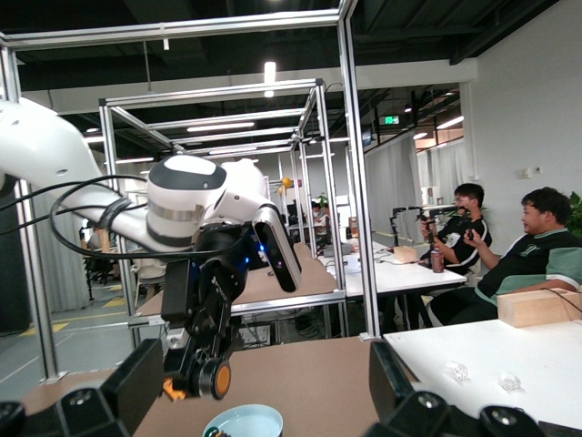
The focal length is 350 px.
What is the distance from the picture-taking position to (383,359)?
130 mm

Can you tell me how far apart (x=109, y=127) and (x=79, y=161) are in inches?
62.52

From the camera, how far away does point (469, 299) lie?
2.196 m

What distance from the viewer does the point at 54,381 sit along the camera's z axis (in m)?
1.202

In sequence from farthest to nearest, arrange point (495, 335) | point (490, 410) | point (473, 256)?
1. point (473, 256)
2. point (495, 335)
3. point (490, 410)

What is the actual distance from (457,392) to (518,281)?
4.533 feet

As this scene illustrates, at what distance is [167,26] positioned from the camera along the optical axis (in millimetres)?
1221

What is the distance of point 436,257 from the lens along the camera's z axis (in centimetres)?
227.9

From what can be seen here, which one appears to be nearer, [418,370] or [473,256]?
[418,370]

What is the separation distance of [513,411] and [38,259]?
142.8cm

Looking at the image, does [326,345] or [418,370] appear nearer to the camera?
[418,370]

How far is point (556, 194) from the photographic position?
6.581 ft

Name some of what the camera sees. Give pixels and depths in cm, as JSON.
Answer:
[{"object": "switch", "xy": [214, 377], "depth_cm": 44.6}]

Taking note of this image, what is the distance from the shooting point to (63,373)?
1241mm

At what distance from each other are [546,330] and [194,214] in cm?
130.8

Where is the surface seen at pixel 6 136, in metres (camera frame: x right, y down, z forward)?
(-0.363, -0.106, 0.441)

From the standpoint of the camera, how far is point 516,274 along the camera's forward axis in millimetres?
2025

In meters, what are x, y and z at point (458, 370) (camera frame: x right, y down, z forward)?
(0.474, 0.429, 0.999)
